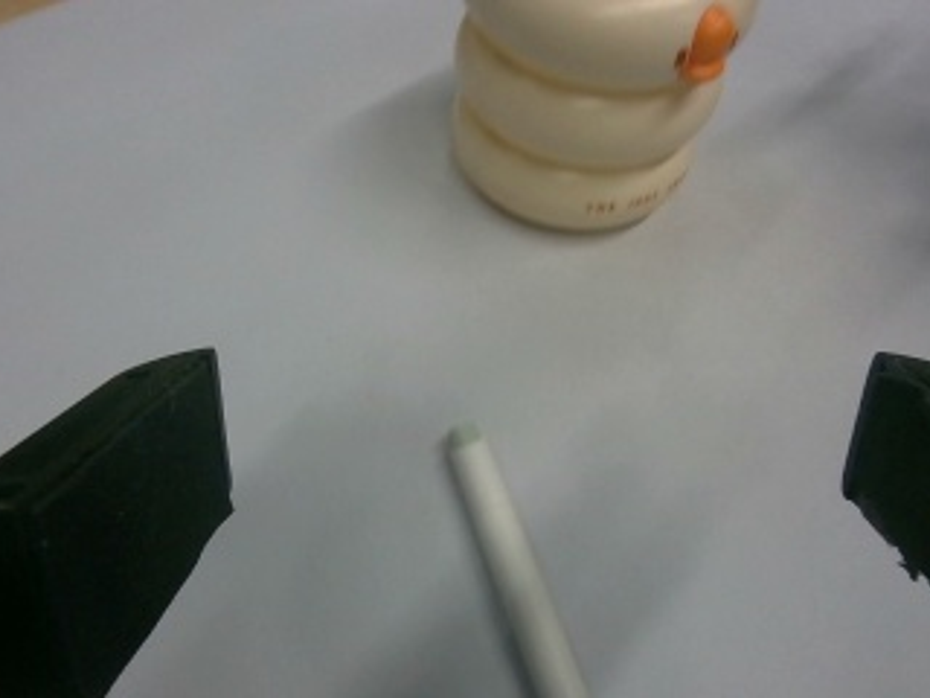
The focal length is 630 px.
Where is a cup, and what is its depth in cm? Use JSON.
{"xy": [588, 117], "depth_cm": 21.4}
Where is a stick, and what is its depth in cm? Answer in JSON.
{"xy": [507, 554], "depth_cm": 18.7}
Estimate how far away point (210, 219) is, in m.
0.257
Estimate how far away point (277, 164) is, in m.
0.277
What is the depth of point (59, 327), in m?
0.224
